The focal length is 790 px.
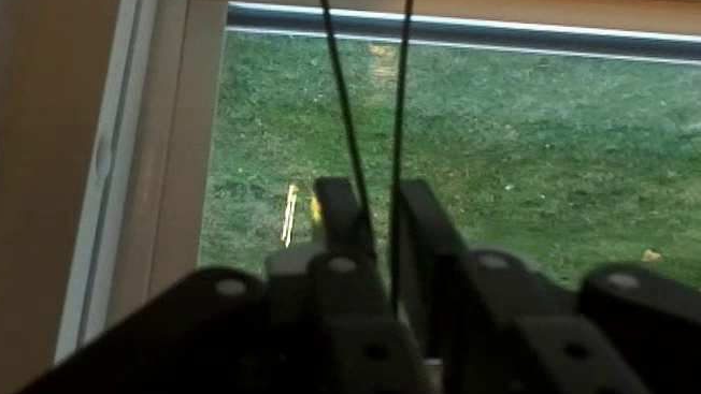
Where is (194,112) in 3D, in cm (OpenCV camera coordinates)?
(-6.0, -3.3, 29.7)

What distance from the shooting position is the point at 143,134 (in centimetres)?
27.6

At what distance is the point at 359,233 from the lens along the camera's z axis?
144 millimetres

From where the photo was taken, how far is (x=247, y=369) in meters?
0.12

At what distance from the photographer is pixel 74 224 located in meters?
0.20

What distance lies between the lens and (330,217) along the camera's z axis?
0.15m

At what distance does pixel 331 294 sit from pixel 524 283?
1.21 inches

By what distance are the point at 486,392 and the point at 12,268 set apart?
0.13 metres

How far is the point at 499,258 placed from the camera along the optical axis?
13.6 cm

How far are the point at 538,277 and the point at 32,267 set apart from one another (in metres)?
0.13

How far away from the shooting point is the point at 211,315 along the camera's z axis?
0.11 m

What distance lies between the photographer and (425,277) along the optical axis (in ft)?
0.48

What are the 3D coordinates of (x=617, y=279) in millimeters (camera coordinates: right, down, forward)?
(40, 12, 129)

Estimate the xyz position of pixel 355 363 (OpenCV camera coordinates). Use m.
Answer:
(0.000, 0.020, 0.098)

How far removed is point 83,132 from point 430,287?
0.374 ft

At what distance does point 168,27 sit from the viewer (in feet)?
0.95

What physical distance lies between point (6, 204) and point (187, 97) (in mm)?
112
